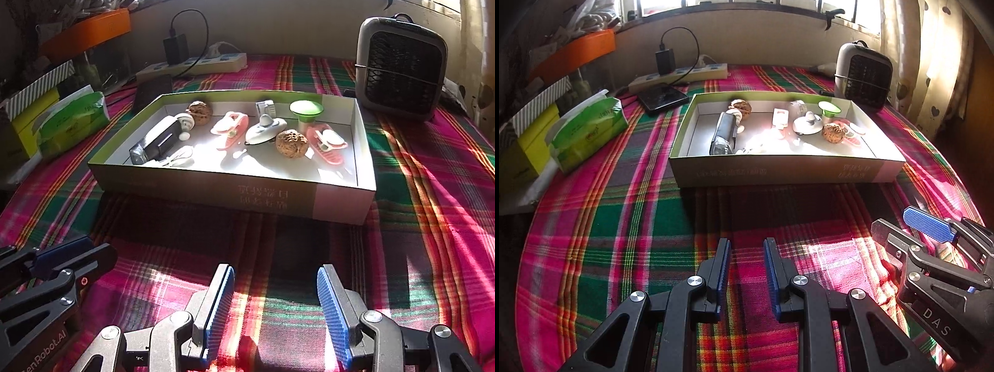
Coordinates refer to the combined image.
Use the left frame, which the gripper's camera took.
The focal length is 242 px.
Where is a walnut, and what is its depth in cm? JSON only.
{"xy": [292, 144], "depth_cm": 19.8}
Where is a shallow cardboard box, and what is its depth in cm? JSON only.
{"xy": [236, 190], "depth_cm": 16.0}
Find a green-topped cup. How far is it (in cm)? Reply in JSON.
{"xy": [305, 109], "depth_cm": 22.0}
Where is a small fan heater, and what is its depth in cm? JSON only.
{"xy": [399, 68], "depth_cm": 22.9}
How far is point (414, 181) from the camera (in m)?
0.196
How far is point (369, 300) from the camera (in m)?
0.130
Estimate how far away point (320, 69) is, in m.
0.427
